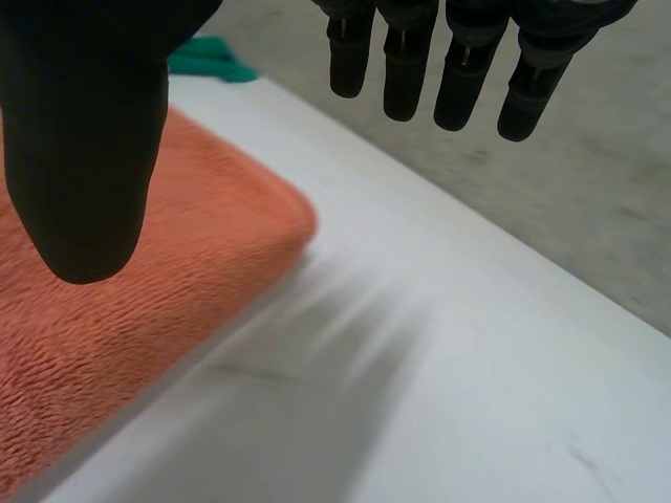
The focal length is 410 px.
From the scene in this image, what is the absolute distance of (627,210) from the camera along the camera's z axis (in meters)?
0.532

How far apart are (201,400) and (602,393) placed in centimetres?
32.0

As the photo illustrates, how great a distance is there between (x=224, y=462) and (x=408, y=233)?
1.009ft

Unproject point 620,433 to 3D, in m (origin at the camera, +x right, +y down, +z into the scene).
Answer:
(0.209, 0.134, 0.297)

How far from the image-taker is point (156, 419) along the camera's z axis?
16.2 centimetres

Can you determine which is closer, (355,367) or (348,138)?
(355,367)

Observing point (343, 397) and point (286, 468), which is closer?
point (286, 468)

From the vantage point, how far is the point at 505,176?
0.592 meters

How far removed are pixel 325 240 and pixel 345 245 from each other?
0.70 inches

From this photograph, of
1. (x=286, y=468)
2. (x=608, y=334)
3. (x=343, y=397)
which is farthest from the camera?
(x=608, y=334)

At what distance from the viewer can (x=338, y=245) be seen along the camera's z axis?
1.102 ft

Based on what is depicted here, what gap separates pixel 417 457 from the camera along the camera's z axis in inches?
7.96

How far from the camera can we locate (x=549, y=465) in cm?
23.7

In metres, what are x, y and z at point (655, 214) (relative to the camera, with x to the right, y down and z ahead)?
(0.411, -0.043, 0.519)

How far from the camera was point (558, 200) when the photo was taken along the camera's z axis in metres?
0.567

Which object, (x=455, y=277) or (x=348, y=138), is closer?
(x=455, y=277)

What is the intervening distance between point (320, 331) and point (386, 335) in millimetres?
50

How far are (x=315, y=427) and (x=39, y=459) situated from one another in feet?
0.348

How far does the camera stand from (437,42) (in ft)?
1.926

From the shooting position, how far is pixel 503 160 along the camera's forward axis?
58.8cm

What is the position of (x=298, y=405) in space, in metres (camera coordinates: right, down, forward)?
(-0.016, 0.075, 0.197)

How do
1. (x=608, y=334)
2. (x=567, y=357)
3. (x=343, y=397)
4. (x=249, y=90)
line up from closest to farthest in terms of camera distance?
(x=343, y=397) < (x=567, y=357) < (x=608, y=334) < (x=249, y=90)

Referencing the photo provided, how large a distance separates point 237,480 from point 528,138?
0.564 metres
